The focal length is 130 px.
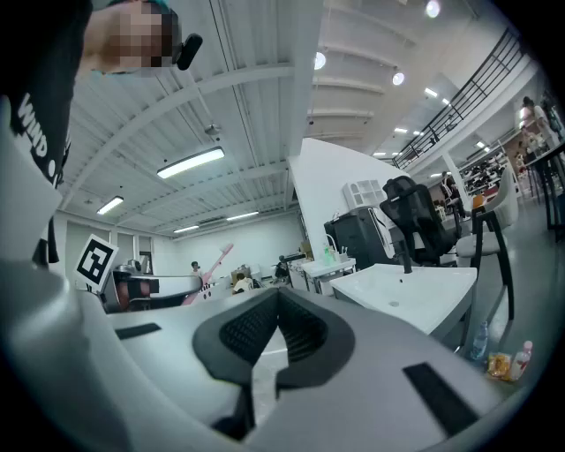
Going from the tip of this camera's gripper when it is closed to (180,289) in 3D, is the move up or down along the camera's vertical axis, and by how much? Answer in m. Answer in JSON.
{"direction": "down", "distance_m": 0.040}

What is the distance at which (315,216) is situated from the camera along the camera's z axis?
2.14 m

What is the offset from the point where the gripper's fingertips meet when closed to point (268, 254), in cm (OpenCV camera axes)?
(-48.1, 122.8, 517.6)

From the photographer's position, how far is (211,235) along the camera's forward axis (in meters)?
5.25

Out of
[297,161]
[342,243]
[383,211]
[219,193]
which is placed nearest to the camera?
[383,211]

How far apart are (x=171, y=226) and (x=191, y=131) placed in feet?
14.15

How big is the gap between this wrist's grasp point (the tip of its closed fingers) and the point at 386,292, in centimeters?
64.1

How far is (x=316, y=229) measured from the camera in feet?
6.88

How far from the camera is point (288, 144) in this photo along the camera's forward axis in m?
2.08

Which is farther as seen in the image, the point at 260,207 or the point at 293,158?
the point at 260,207

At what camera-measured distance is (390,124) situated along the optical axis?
443.2 centimetres

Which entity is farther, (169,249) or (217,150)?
(169,249)

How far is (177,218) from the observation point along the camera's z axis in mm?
4201

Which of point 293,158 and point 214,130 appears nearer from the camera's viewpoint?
point 214,130

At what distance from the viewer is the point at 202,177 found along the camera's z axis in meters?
2.58

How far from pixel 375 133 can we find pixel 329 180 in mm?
5696

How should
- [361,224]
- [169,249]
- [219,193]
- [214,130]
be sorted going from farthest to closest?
1. [169,249]
2. [219,193]
3. [361,224]
4. [214,130]

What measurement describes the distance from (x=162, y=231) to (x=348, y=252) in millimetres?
6542

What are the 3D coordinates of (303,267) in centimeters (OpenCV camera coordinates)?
(29.8, 60.0, 171.4)

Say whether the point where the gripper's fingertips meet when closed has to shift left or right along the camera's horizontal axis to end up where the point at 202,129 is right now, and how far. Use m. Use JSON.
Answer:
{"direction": "left", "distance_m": 1.114}

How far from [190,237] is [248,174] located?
4.36 meters

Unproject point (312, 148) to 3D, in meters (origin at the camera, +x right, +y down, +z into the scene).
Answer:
(0.881, -2.100, 3.438)

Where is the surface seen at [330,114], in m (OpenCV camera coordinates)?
(2.269, -4.965, 4.891)

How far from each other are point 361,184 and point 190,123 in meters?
3.59

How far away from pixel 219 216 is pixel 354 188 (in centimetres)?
457.3

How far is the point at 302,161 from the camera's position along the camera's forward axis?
91.08 inches

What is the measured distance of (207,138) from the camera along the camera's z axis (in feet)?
5.55
